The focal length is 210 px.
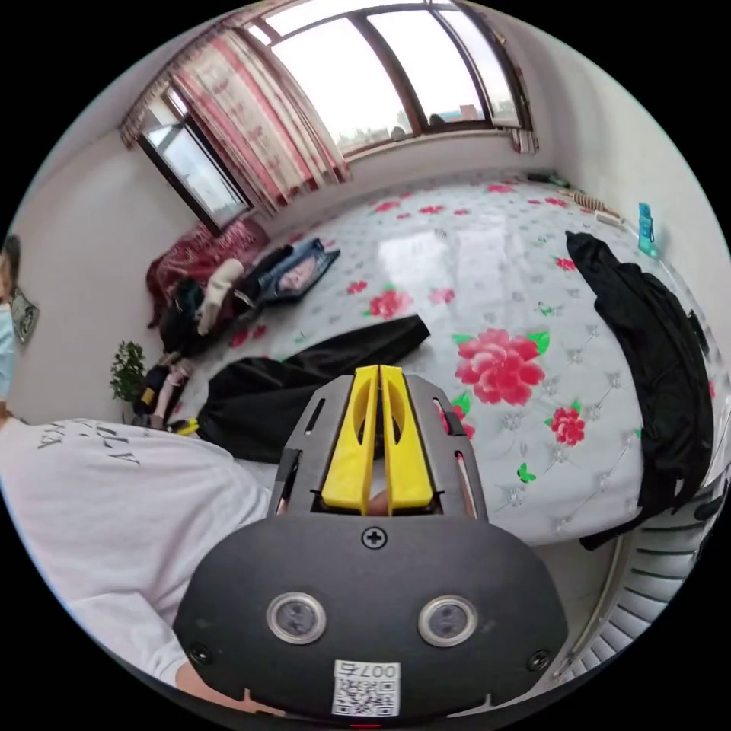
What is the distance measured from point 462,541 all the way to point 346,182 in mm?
2053

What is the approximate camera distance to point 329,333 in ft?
2.288

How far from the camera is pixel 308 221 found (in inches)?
64.82

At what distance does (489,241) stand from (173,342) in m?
1.655

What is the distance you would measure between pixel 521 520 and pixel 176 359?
1.993m

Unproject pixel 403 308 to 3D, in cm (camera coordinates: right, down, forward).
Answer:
(11.8, -19.4, 62.9)

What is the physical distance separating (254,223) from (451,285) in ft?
7.190

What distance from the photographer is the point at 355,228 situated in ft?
3.747

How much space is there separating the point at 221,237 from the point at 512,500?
247.5 cm

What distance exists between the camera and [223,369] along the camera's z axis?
723 millimetres

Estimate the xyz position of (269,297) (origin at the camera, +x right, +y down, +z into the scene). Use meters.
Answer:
(-0.385, -0.307, 0.797)

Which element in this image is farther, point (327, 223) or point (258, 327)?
point (327, 223)

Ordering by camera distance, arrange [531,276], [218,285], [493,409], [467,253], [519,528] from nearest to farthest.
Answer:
[519,528] < [493,409] < [531,276] < [467,253] < [218,285]

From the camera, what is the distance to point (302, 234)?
1.498m

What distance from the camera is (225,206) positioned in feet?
4.913

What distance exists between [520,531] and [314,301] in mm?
946

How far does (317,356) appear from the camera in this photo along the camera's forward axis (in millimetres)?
627

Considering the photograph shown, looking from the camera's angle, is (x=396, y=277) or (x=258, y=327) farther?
(x=258, y=327)

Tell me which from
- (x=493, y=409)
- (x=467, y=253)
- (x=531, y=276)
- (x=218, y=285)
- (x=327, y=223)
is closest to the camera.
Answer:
(x=493, y=409)

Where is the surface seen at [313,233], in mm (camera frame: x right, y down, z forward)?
(-385, -1049, 1399)

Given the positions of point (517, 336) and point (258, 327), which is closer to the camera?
point (517, 336)

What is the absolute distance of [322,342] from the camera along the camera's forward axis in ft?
2.123

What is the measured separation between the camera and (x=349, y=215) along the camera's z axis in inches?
53.14
